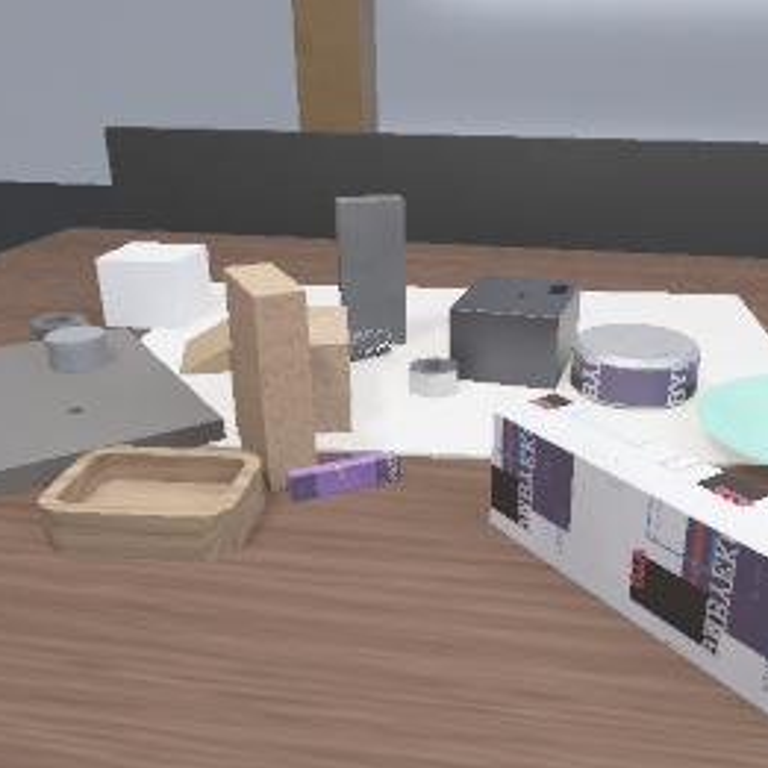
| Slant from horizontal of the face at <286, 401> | 90° |
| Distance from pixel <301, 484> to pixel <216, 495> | 44 millimetres |
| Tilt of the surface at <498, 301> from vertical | 88° |
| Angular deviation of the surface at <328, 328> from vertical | 90° |
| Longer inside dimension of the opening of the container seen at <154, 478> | 80 millimetres |
